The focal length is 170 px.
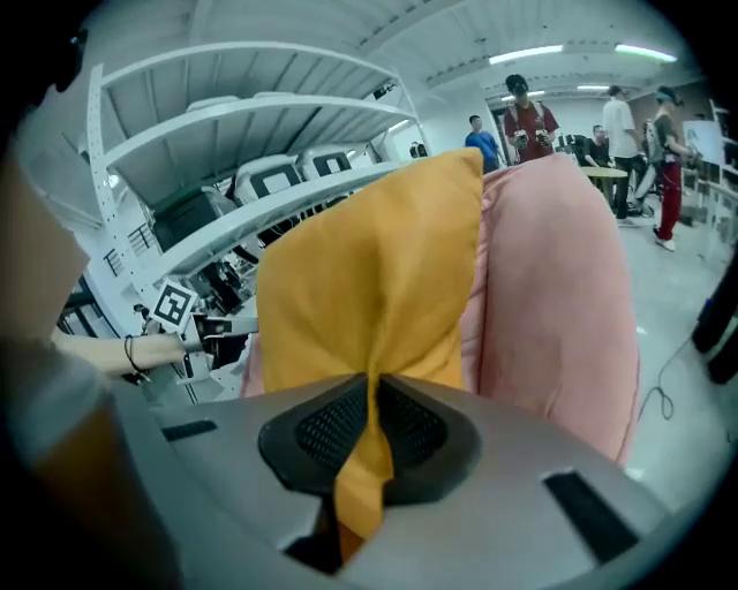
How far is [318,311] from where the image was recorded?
126mm

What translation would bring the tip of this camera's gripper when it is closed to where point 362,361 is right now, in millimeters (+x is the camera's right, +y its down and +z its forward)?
(-1, -4, 9)

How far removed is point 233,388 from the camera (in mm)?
452

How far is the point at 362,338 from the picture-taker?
0.386ft

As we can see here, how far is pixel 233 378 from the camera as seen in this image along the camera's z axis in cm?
45.5

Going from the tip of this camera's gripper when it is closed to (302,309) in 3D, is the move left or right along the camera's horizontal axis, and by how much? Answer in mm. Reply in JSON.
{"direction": "left", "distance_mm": 49}

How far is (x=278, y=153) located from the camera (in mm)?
922

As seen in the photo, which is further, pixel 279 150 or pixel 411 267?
pixel 279 150

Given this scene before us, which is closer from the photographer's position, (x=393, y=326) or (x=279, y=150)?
(x=393, y=326)

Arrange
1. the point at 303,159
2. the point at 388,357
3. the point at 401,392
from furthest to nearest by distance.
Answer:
1. the point at 303,159
2. the point at 388,357
3. the point at 401,392

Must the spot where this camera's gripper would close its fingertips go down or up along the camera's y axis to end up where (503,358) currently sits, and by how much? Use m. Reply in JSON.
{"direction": "down", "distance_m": 0.022}

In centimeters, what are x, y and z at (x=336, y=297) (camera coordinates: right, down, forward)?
(-2.8, 0.5, 12.3)

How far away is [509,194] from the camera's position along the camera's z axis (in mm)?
162

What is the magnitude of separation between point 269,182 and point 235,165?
483 millimetres

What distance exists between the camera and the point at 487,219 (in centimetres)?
19.3

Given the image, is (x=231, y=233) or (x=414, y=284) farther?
(x=231, y=233)

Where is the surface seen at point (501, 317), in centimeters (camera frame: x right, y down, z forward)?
(14.5, 3.1, 17.3)

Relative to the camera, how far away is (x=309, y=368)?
126 mm

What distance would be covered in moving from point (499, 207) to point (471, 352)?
197 millimetres

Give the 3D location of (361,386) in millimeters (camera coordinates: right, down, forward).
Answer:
(-8, 59, 100)

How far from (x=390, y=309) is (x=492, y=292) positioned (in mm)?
159

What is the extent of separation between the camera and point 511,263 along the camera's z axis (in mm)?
161

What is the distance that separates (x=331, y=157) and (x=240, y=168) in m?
0.490

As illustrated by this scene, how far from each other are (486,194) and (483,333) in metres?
0.187

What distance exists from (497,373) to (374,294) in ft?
0.569

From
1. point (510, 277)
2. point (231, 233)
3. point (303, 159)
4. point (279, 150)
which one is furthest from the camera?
point (279, 150)

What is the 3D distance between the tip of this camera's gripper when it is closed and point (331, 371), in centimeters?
3.0
